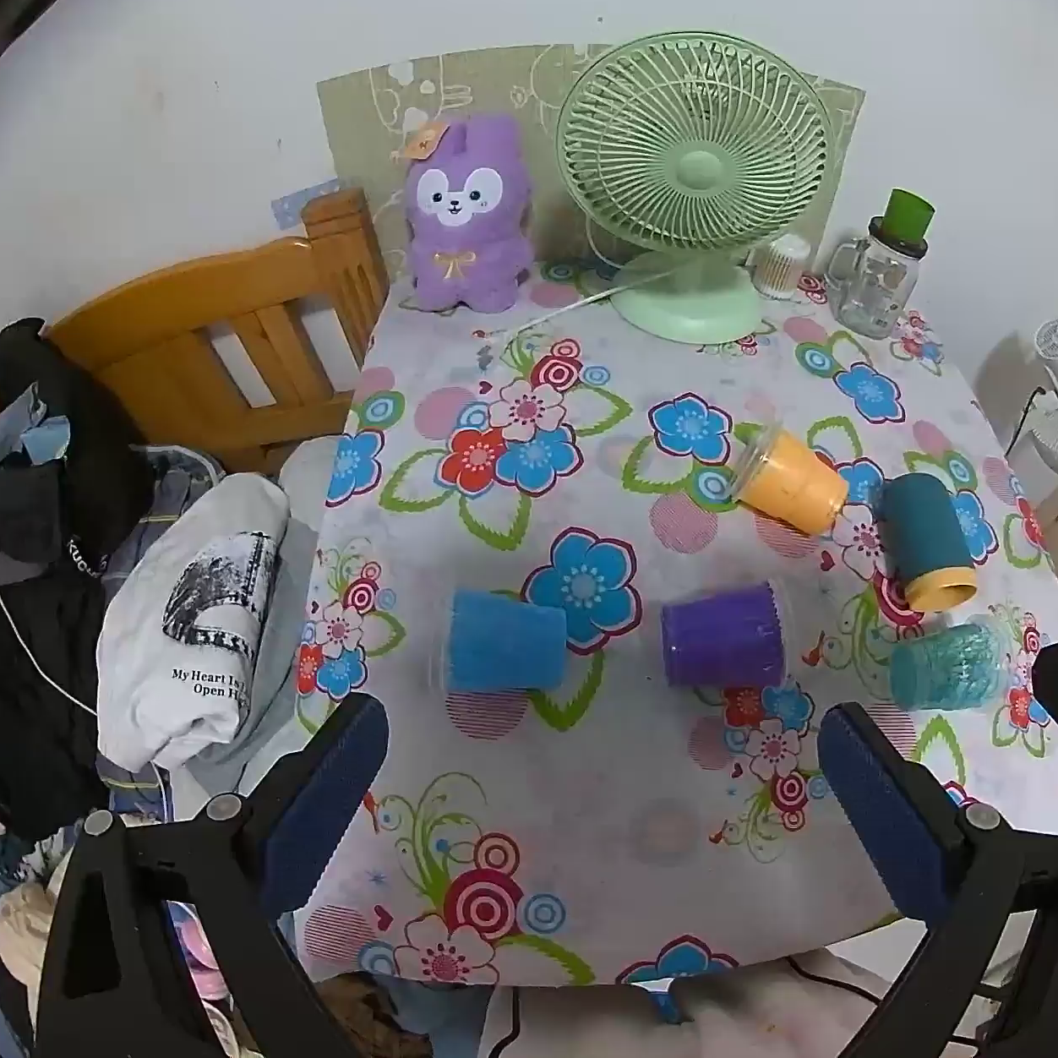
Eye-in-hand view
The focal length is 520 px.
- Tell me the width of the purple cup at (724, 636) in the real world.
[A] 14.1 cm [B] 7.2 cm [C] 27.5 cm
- B
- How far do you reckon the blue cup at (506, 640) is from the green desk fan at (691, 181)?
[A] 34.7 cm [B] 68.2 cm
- A
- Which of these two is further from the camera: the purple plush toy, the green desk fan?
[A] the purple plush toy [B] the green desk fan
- A
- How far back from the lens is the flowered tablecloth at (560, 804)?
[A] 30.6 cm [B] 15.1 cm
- A
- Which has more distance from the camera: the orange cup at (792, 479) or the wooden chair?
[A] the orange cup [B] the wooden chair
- B
